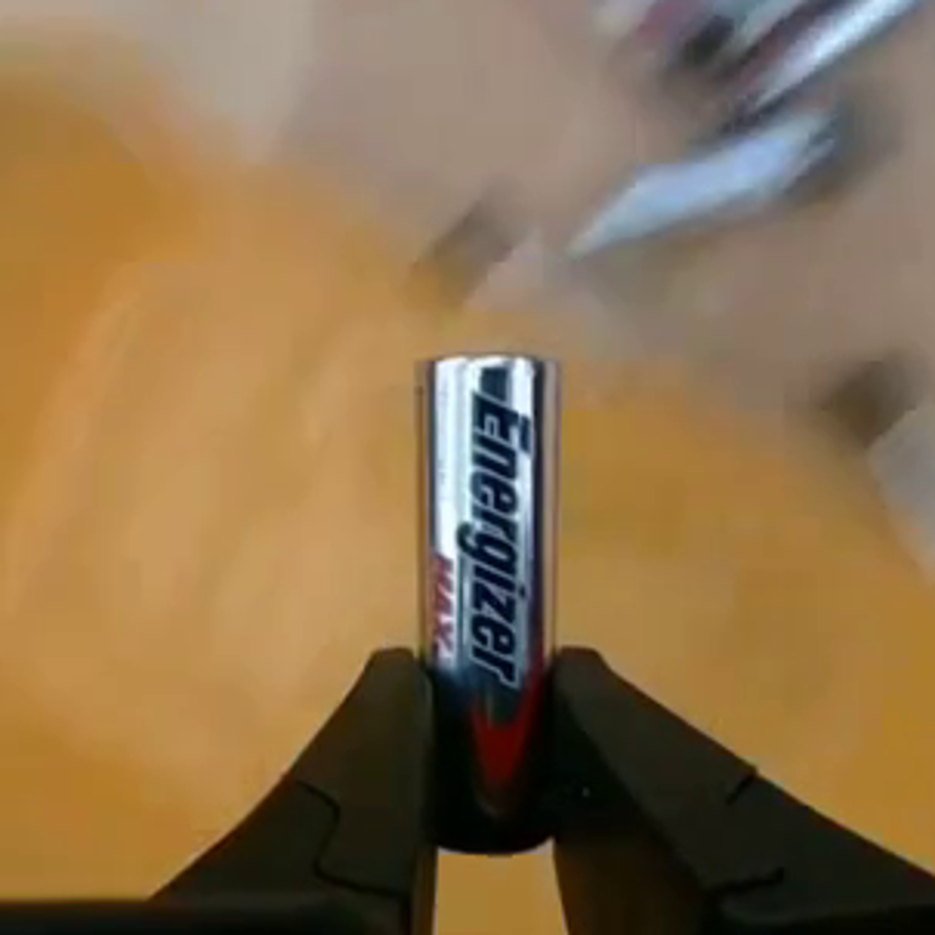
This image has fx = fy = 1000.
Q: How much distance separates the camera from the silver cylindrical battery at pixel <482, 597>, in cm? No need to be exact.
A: 9 centimeters
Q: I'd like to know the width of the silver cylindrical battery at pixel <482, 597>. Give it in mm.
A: 12 millimeters
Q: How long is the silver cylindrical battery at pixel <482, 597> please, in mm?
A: 44 millimeters
